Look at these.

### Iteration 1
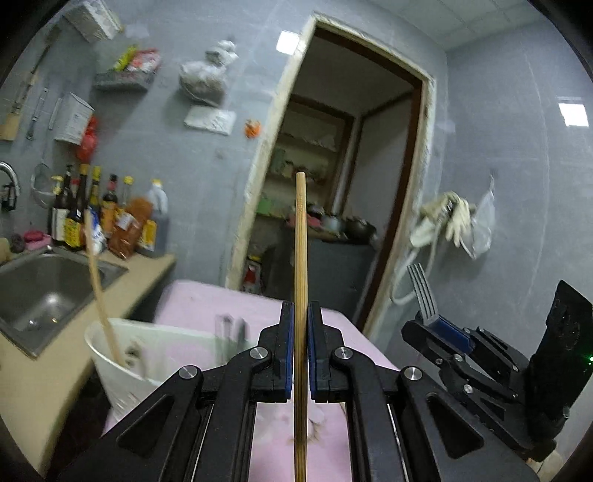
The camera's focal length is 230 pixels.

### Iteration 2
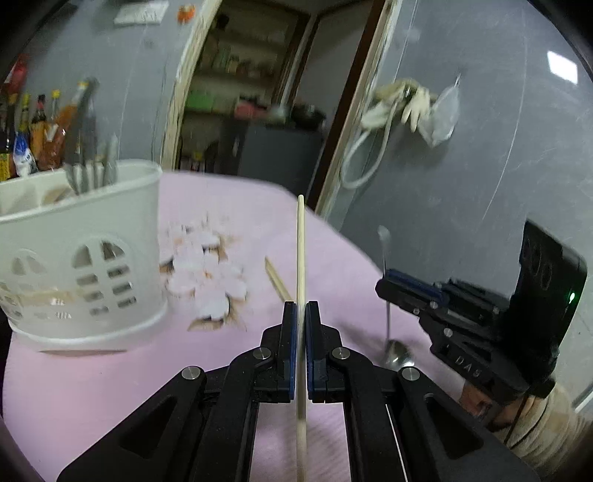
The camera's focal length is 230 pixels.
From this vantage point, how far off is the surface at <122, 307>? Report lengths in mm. 119
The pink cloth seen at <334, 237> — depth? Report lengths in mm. 398
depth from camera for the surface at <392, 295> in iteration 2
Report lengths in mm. 162
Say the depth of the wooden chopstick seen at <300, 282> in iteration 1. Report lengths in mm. 128
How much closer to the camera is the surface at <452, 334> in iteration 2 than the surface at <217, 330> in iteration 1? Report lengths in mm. 293
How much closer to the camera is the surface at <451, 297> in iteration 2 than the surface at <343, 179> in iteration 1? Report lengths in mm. 1901
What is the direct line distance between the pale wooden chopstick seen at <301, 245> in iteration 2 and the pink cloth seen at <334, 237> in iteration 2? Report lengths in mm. 253
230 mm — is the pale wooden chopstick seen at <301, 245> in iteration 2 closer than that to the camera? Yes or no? yes
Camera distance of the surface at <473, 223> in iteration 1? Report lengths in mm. 662
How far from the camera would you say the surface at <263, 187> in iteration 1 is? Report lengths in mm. 2086
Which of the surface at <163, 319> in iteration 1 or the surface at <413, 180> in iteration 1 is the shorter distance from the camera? surface at <163, 319> in iteration 1
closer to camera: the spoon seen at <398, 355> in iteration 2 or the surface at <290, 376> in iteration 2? surface at <290, 376> in iteration 2
